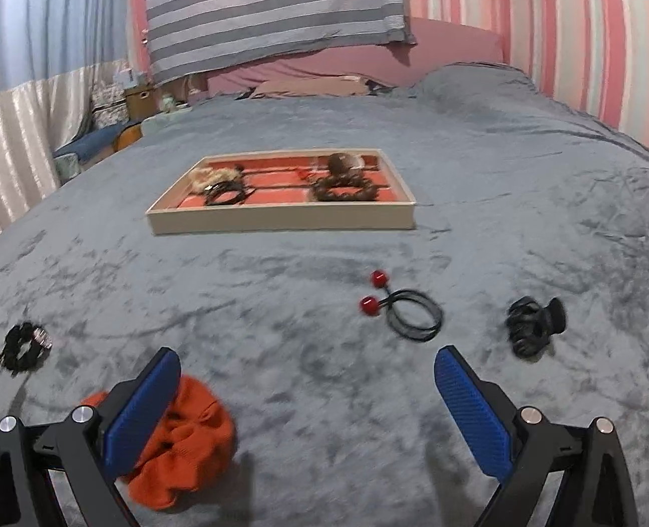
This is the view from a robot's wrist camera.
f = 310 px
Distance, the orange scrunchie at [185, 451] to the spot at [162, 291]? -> Best guess: 18.4 centimeters.
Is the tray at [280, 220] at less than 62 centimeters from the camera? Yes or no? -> yes
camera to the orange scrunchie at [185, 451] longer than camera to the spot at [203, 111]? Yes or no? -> no
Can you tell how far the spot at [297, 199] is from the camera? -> I'd say 43.2 centimeters.
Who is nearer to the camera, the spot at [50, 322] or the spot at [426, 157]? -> Should be the spot at [50, 322].
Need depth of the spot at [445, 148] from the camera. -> Around 66.6 centimeters.
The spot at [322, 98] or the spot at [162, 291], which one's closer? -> That's the spot at [162, 291].
